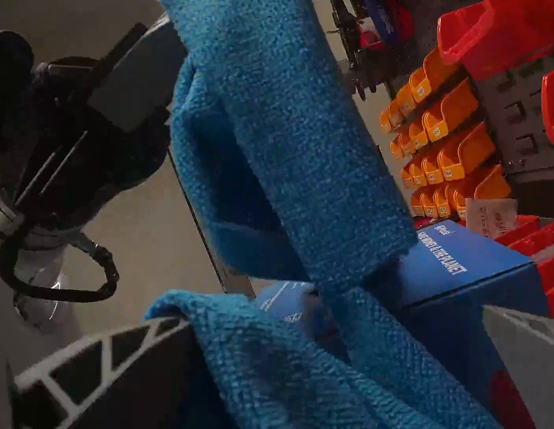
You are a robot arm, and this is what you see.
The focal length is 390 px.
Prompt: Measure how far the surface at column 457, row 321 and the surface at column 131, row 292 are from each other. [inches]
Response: ~111.4 inches

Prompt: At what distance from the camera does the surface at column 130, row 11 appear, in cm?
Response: ~268.1 centimetres

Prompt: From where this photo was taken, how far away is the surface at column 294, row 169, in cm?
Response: ~12.7 centimetres

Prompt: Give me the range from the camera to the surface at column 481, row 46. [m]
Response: ~0.266 metres

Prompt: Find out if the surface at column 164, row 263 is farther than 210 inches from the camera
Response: no

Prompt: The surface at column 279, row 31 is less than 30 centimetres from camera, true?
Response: yes

